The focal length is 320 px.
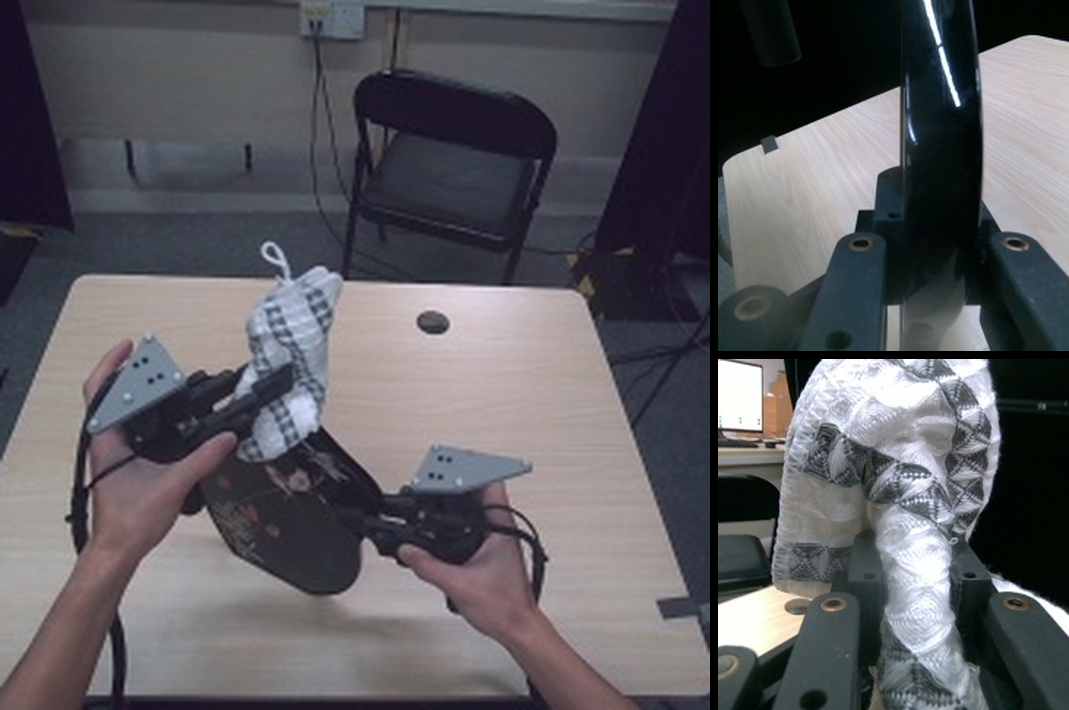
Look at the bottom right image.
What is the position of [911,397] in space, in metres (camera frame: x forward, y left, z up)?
(0.087, -0.005, 0.037)

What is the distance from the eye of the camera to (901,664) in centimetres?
7.3

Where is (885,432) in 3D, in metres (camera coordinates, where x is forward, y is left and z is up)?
(0.088, 0.002, 0.028)

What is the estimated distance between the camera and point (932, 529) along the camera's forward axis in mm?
83

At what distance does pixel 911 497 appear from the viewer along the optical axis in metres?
0.08

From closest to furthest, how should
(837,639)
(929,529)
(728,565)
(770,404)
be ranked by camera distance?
1. (837,639)
2. (929,529)
3. (728,565)
4. (770,404)

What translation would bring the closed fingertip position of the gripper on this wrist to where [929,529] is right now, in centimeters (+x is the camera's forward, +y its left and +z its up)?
(-3.0, -0.6, 0.3)

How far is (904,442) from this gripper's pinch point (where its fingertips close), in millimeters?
36

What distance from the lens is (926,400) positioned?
88mm

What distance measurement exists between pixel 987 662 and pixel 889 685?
24 millimetres

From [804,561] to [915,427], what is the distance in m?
0.06

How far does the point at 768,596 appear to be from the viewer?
1.760 feet

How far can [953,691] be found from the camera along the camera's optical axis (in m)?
0.07

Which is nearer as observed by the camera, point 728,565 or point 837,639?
point 837,639

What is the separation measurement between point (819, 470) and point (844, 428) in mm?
15

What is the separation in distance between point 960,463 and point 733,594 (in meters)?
1.14

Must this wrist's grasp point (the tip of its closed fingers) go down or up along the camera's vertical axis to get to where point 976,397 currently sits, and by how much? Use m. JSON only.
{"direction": "up", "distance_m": 0.041}

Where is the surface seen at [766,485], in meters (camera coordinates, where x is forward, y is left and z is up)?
(0.950, 0.388, 0.150)

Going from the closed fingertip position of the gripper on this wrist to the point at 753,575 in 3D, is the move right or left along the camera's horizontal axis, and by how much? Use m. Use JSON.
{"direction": "left", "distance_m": 0.486}

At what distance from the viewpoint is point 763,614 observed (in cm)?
49.0

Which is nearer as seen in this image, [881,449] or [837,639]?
[837,639]

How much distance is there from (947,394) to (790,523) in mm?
66

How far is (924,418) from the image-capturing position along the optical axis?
9.0 centimetres

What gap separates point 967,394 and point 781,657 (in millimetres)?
84

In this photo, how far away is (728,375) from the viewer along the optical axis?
1723 millimetres

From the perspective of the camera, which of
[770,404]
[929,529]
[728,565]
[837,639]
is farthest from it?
[770,404]

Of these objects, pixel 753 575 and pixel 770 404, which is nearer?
pixel 753 575
